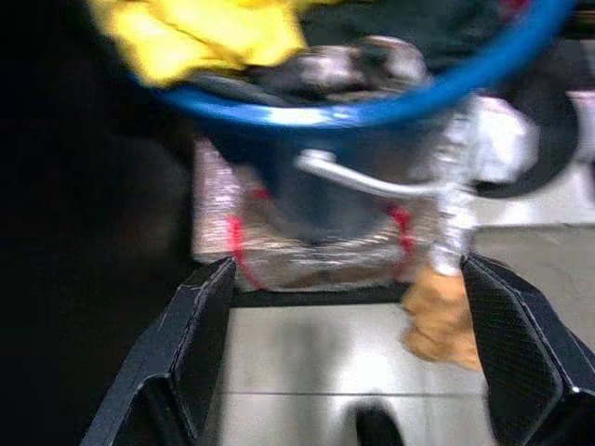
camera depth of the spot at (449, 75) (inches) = 9
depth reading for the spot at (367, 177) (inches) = 11
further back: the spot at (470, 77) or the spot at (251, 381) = spot at (251, 381)
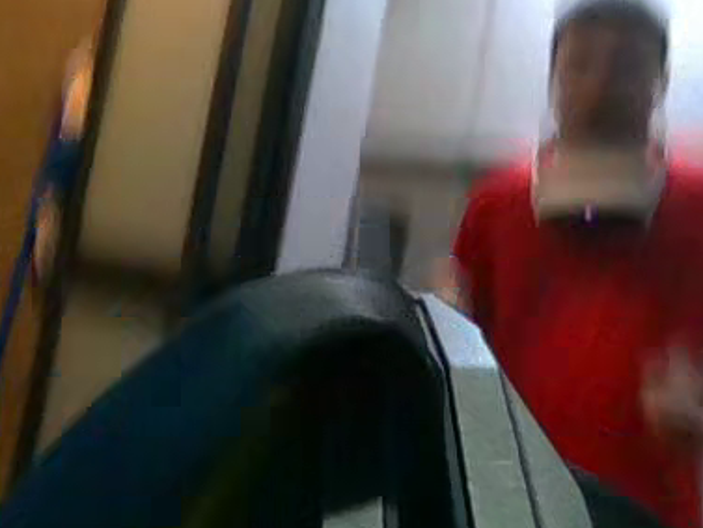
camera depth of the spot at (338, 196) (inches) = 46
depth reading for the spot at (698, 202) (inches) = 42
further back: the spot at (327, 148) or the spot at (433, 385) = spot at (327, 148)
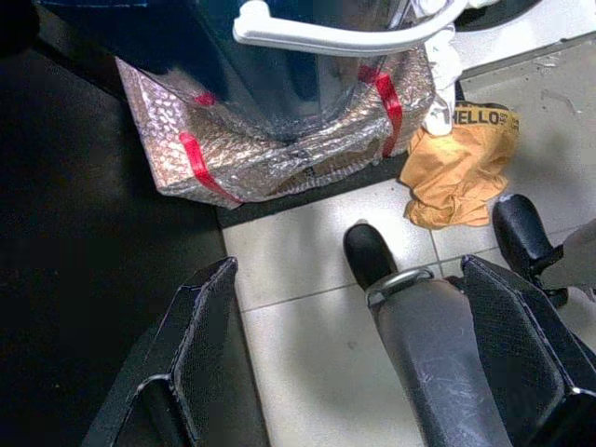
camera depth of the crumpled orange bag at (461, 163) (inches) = 23
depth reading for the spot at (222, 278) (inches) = 4
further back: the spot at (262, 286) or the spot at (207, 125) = spot at (262, 286)
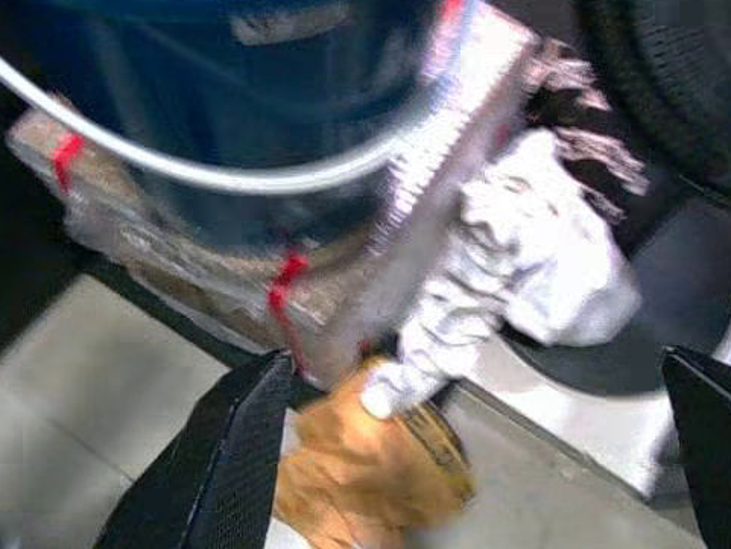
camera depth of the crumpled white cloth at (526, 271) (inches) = 24
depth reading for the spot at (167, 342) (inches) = 29
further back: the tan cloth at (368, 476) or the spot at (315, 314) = tan cloth at (368, 476)
